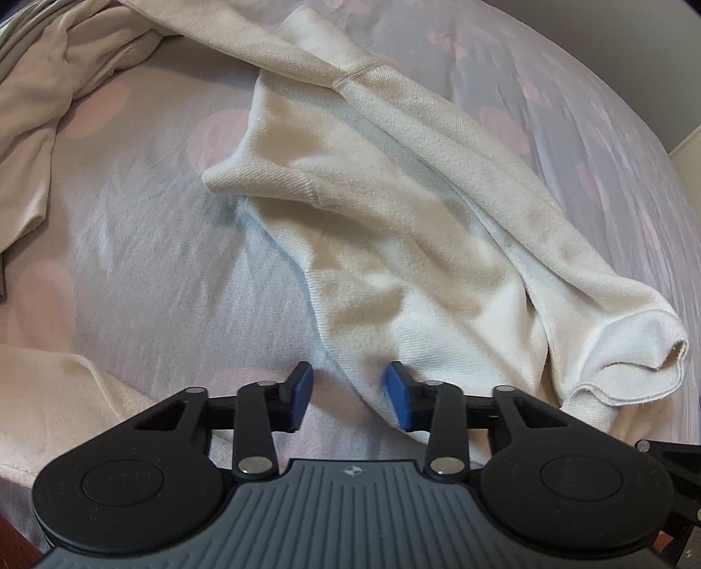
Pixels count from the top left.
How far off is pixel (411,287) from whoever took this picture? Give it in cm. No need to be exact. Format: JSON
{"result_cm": 18}
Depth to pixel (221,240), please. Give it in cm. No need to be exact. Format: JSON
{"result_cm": 18}
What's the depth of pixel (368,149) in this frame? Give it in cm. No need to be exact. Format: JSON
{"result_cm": 23}
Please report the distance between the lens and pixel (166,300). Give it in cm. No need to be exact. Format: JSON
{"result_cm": 16}
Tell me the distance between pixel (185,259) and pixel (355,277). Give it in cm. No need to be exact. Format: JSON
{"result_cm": 10}
